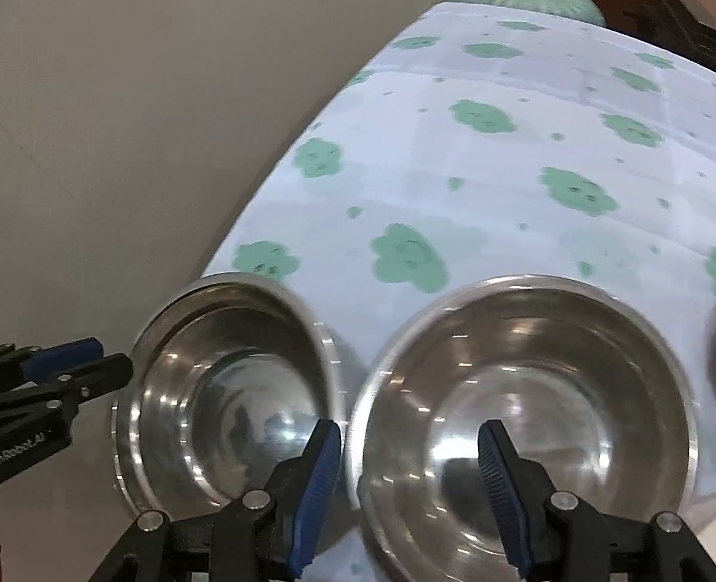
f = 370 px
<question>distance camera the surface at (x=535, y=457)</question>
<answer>18.1 cm</answer>
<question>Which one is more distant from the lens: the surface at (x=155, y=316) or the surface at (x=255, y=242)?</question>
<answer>the surface at (x=255, y=242)</answer>
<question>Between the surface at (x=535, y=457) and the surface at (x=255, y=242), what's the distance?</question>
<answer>27.5 cm</answer>
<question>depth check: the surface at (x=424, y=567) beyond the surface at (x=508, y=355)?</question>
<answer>no</answer>
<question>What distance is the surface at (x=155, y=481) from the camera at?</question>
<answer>20.2 cm</answer>
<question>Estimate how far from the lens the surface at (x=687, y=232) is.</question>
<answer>21.0 cm</answer>
